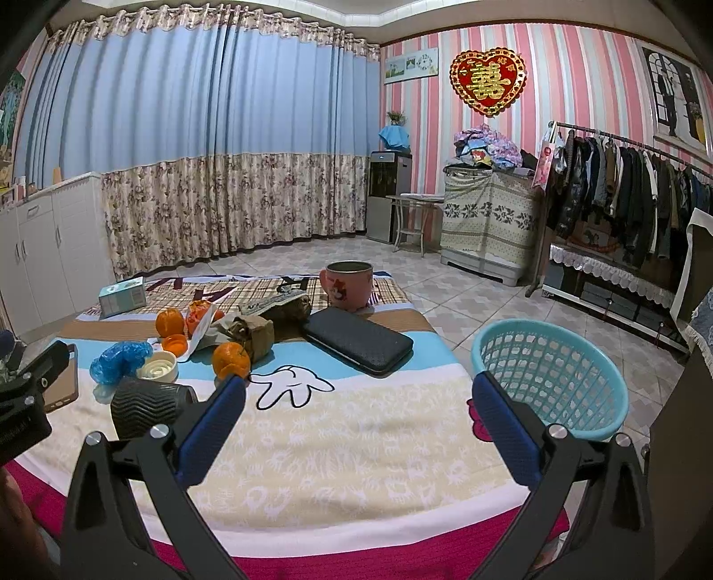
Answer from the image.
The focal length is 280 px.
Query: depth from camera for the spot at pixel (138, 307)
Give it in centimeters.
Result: 42.3 centimeters from the camera.
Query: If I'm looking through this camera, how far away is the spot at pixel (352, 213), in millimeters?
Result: The camera is 3088 millimeters from the spot at pixel (352, 213).
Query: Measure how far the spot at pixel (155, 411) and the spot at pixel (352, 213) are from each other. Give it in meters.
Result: Around 3.099 meters, point to point.
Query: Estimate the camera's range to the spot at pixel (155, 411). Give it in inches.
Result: 6.2 inches or so.
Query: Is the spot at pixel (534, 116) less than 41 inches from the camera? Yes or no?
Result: no
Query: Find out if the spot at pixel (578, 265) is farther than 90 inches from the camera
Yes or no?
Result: no
